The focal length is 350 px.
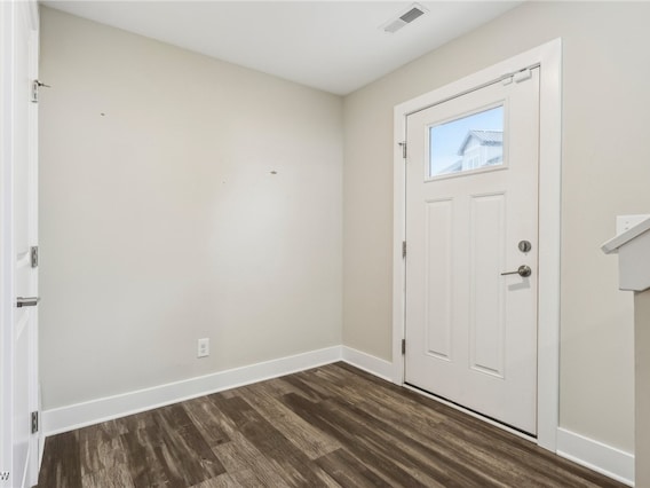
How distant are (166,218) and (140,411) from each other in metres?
1.26

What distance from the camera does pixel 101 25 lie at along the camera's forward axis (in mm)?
2104

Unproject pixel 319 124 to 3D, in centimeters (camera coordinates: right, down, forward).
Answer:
(-5, -107, 315)

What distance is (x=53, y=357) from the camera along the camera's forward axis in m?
1.95

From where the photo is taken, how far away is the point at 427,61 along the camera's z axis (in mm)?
2532

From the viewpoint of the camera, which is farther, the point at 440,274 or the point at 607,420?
the point at 440,274

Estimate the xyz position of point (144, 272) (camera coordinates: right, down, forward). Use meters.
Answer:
(-1.19, 0.18, 2.26)

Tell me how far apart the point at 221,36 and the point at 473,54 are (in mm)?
1622

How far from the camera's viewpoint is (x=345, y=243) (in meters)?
3.30

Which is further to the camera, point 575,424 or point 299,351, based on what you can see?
point 299,351

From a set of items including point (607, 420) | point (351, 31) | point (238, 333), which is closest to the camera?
point (607, 420)

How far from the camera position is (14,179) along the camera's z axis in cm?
106

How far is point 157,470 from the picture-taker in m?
1.66

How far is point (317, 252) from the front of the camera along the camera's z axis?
3154mm

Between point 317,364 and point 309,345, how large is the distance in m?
0.19

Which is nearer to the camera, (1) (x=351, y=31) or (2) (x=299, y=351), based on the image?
(1) (x=351, y=31)

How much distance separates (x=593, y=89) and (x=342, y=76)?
1724 mm

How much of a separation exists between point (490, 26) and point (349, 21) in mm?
852

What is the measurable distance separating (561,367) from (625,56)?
4.99 feet

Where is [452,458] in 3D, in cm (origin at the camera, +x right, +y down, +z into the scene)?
(64, 108, 180)

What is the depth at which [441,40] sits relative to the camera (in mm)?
2375

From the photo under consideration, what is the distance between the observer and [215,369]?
2557 mm

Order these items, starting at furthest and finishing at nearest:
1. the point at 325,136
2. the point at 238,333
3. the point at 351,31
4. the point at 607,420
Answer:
the point at 325,136 > the point at 238,333 > the point at 351,31 > the point at 607,420
